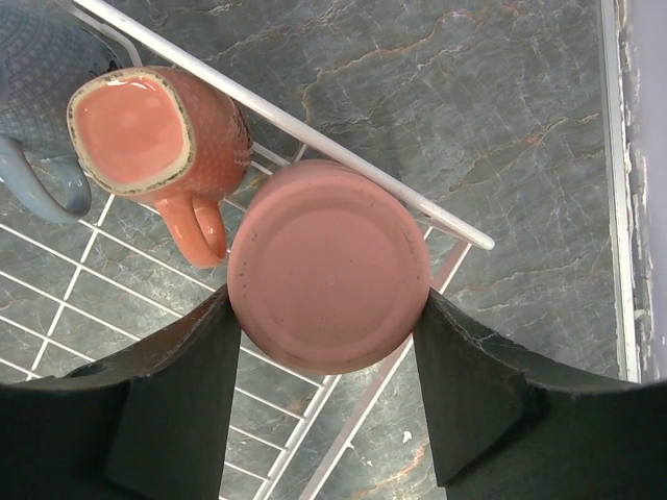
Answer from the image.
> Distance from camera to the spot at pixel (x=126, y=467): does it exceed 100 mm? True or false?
False.
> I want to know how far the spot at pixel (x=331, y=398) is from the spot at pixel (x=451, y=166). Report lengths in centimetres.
I'd say 20.0 cm.
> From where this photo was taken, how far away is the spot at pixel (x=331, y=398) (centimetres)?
That's 32.2 cm.
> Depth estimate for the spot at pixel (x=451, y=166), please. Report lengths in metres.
The depth is 0.291 m.
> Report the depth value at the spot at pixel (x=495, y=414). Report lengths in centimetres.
Estimated at 7.6 cm.
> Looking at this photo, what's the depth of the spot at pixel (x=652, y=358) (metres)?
Roughly 0.393 m from the viewpoint.
